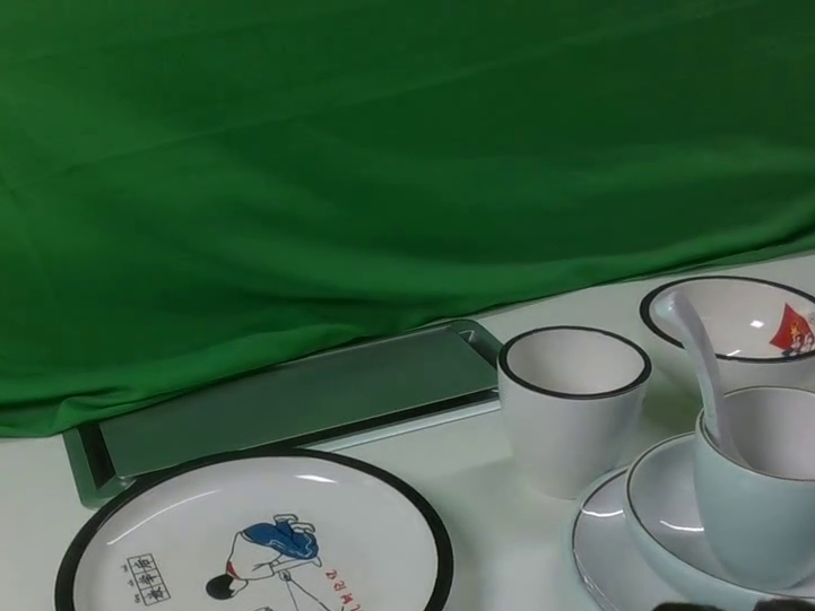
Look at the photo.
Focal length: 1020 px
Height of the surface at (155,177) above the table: 13.7 centimeters
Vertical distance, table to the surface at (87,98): 18.8 centimeters
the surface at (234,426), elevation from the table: 0.0 centimeters
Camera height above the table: 34.9 centimeters
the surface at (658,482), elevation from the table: 3.7 centimeters
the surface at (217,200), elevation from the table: 11.6 centimeters
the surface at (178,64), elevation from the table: 20.0 centimeters
